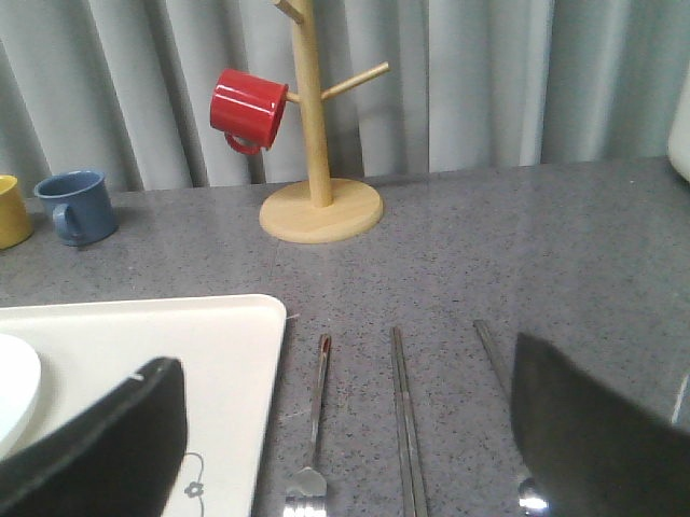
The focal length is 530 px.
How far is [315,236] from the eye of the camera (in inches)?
22.57

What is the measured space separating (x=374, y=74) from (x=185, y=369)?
0.349 m

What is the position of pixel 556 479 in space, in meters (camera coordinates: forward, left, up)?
(0.097, -0.039, -0.042)

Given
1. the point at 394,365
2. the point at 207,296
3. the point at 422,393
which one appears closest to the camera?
the point at 422,393

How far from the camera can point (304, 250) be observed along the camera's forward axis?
1.859ft

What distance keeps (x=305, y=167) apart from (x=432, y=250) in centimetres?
24.3

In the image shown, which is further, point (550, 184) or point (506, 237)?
point (550, 184)

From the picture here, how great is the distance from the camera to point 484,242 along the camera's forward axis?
54.9 centimetres

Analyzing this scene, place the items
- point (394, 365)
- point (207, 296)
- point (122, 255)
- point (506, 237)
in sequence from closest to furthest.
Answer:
point (394, 365)
point (207, 296)
point (506, 237)
point (122, 255)

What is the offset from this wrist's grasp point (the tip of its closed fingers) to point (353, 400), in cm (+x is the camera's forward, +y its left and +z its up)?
(26.8, -0.5, -8.0)

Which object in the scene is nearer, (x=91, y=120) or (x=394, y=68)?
(x=394, y=68)

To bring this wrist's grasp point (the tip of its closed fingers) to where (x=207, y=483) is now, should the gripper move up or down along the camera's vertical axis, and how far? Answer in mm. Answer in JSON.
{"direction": "down", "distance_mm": 117}

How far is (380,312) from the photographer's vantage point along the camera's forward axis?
46.6 centimetres

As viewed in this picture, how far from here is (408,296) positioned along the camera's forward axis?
48.2cm

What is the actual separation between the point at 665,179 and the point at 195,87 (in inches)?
22.68

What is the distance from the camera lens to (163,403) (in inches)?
4.02

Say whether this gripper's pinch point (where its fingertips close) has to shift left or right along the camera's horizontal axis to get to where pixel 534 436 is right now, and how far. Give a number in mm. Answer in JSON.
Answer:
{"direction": "right", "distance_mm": 35}

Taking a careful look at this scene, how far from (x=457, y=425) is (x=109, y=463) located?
1.019ft

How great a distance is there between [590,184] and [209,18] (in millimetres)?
492

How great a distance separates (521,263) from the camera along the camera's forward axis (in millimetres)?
511

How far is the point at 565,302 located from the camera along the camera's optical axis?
457mm

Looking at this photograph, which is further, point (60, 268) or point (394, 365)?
point (60, 268)

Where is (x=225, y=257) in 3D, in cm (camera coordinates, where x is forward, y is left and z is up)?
(56.7, 12.4, -1.3)

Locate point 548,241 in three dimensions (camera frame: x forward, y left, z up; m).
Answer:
(0.540, -0.209, 0.004)

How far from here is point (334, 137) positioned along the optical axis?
0.712 meters

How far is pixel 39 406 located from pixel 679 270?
0.547 meters

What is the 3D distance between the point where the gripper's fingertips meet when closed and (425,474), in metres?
0.244
